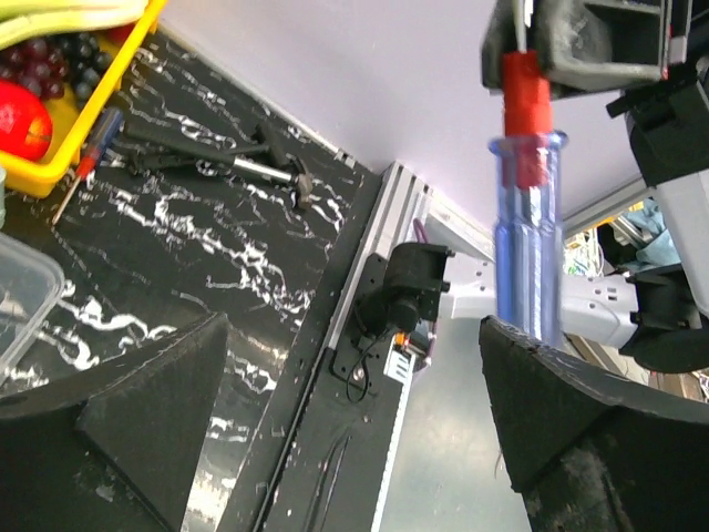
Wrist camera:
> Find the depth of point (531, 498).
Point (531, 498) lies at roughly 10.5 centimeters from the camera.
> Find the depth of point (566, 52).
Point (566, 52) lies at roughly 13.1 centimeters from the camera.
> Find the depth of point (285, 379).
Point (285, 379) lies at roughly 49.3 centimeters from the camera.
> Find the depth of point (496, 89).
Point (496, 89) lies at roughly 14.0 centimeters from the camera.
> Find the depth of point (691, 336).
Point (691, 336) lies at roughly 40.2 centimeters from the camera.
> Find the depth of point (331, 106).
Point (331, 106) lies at roughly 71.9 centimeters from the camera.
